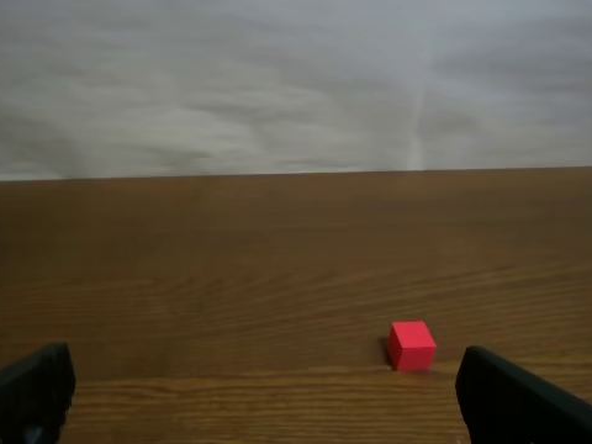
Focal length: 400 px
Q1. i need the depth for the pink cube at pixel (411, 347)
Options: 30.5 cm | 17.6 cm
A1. 30.5 cm

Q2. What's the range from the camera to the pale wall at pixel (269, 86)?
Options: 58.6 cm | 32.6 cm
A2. 58.6 cm

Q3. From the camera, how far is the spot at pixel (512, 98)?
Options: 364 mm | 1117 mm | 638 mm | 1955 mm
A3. 638 mm

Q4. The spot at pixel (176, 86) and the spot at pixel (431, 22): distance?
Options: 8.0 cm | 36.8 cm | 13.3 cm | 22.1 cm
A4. 36.8 cm

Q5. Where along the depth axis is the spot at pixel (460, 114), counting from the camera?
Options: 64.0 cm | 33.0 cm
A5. 64.0 cm

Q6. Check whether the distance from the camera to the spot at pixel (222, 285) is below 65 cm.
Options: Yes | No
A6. Yes

